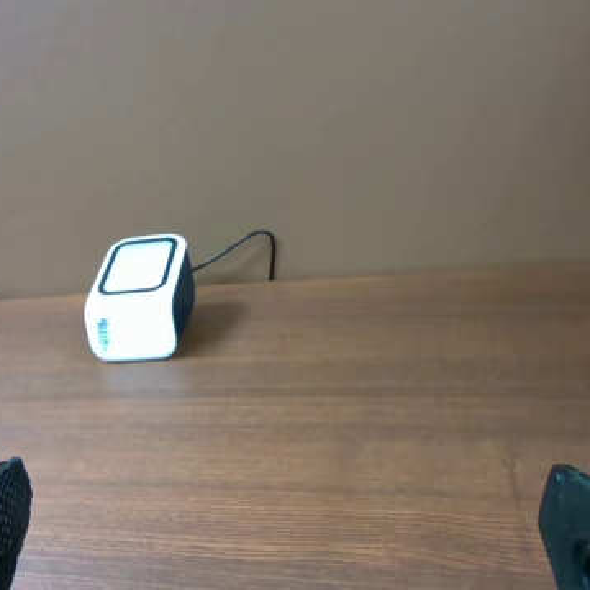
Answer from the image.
Scanning sideways across the image, starting from which edge, right or left, would the white barcode scanner @ 143,294 turn up sooner?
[A] right [B] left
Answer: B
Would nudging the white barcode scanner @ 143,294 a little to the left in the camera's view make the gap between the white barcode scanner @ 143,294 and the gripper larger or smaller?
[A] smaller [B] larger
Answer: B
